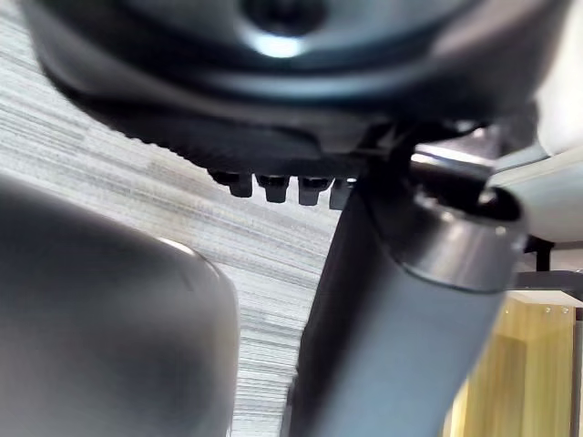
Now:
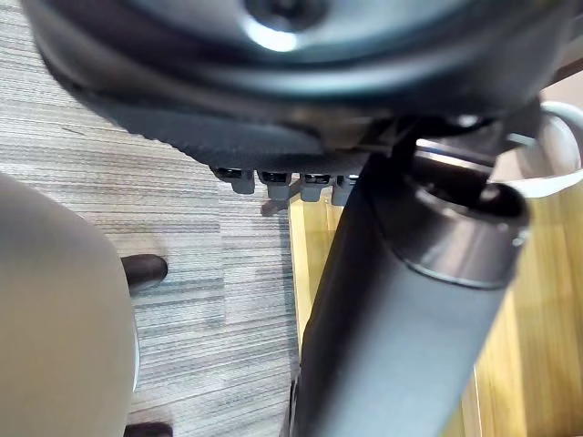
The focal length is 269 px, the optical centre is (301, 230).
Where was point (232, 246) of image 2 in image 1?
hidden
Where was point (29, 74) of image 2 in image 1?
hidden
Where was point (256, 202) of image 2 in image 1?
hidden
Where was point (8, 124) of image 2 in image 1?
hidden
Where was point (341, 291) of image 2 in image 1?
on the gripper
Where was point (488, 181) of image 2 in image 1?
on the gripper
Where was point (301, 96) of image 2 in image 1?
moved
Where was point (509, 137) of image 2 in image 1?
on the gripper
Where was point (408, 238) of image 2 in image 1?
on the gripper
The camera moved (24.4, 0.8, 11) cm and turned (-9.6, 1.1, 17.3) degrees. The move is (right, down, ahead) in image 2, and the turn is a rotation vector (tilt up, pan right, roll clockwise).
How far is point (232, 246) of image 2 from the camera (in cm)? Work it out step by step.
Match in image 1: hidden, so can't triangulate
Estimated depth ≈ 58.1 cm
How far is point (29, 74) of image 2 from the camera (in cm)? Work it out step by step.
Match in image 1: hidden, so can't triangulate
Estimated depth ≈ 44.4 cm
